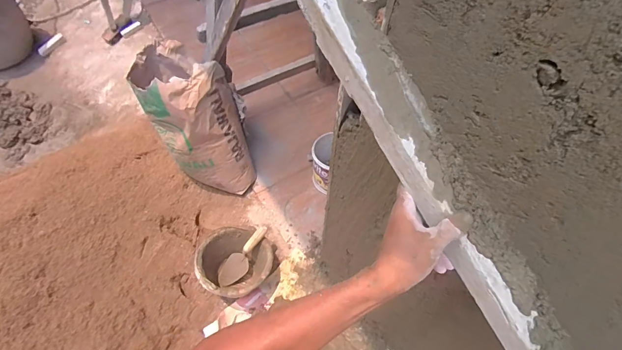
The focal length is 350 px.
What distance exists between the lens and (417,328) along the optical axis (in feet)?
3.509

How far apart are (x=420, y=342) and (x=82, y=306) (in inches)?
39.36

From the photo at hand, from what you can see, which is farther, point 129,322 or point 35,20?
point 35,20

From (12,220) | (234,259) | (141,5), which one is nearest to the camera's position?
(12,220)

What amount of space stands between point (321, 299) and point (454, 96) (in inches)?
11.26

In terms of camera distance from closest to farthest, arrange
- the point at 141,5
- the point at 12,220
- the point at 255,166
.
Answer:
1. the point at 12,220
2. the point at 255,166
3. the point at 141,5

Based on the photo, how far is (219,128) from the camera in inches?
46.57

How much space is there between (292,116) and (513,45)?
4.121ft

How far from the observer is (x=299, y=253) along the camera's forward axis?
4.086 feet

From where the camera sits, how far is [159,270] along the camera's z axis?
114.7cm

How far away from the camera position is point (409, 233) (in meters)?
0.374

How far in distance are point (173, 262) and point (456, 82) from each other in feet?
3.602

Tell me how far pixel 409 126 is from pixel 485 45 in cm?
11.1

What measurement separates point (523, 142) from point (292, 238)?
99.0 cm

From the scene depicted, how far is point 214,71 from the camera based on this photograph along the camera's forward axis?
1.094m

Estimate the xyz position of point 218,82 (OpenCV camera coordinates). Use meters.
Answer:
(-0.296, -0.296, 1.114)

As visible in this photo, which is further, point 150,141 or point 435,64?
point 150,141

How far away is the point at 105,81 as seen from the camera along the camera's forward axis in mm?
1789

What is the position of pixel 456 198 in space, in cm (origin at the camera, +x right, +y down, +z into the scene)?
(15.8, 2.6, 37.7)

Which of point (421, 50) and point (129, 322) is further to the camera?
point (129, 322)

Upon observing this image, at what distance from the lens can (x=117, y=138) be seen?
1.528m

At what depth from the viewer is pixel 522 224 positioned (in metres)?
0.434

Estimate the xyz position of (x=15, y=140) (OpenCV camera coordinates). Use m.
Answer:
(-1.381, -0.162, 1.621)
